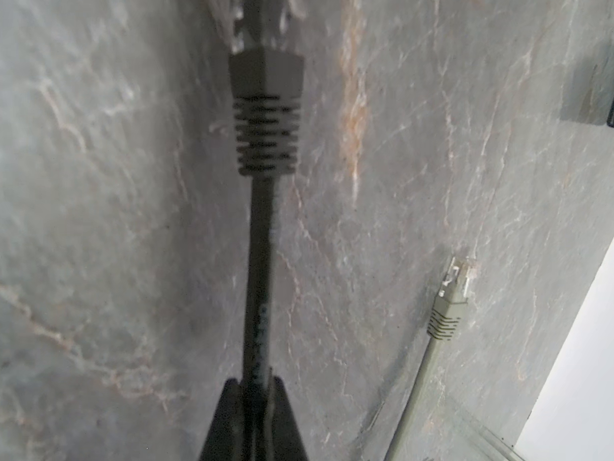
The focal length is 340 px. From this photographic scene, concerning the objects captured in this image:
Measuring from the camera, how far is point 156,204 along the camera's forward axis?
73 mm

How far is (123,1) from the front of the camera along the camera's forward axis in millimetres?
54

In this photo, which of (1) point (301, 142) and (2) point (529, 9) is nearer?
(1) point (301, 142)

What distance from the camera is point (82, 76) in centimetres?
5.4

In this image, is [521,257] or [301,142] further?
[521,257]

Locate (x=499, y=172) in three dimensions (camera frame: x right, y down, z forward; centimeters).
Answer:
(9.1, -2.7, 18.2)

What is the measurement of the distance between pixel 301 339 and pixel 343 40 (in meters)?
0.096

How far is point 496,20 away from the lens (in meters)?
0.131

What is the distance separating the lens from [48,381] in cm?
7.3

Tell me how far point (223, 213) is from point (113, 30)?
1.80 inches

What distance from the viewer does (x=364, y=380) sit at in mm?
179

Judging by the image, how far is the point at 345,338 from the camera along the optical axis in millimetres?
151

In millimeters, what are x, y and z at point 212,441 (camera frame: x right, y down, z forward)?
(-20, 40, 70)

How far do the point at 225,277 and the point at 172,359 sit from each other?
27 millimetres

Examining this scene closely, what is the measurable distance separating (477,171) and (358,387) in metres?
0.110

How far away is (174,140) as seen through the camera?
0.231 ft

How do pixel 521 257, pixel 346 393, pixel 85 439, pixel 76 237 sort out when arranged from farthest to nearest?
pixel 521 257
pixel 346 393
pixel 85 439
pixel 76 237

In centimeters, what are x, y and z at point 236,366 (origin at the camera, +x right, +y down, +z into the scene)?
(-2.4, 4.2, 11.4)

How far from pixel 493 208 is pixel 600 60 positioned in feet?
0.326

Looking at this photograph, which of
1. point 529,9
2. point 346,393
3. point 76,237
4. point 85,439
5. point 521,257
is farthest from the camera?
point 521,257

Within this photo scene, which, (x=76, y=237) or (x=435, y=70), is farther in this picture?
(x=435, y=70)

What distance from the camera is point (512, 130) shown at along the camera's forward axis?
0.570ft

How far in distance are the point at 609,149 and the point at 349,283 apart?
25.8 cm
